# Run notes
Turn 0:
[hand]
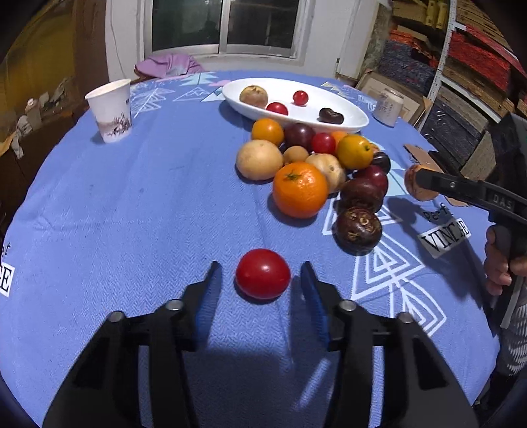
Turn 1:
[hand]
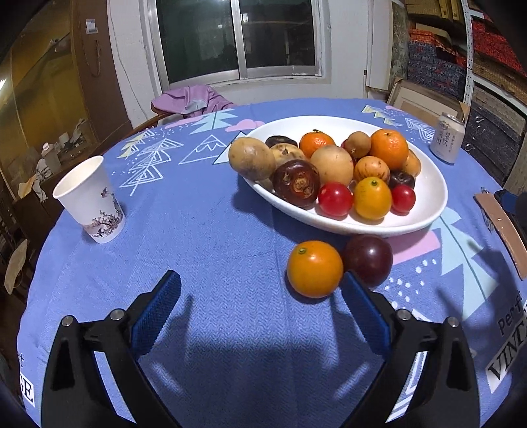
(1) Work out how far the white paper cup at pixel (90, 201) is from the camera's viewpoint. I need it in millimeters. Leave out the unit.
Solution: 150
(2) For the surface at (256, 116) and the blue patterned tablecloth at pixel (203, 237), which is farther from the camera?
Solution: surface at (256, 116)
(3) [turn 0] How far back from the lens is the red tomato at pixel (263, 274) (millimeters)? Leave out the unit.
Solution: 110
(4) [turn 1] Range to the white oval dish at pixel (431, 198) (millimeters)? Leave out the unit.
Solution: 165
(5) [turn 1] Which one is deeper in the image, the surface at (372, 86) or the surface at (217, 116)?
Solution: surface at (372, 86)
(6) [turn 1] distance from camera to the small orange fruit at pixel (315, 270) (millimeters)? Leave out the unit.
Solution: 114
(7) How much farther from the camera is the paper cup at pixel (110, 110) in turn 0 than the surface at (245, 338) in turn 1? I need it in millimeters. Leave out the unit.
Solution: 73
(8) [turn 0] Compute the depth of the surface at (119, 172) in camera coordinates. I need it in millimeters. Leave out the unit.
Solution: 184
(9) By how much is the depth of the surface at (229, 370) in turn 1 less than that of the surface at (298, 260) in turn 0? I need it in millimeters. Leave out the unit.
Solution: 46
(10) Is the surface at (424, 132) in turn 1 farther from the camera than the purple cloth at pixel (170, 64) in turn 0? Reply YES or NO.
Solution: NO
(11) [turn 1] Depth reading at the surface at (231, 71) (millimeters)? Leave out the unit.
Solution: 1104
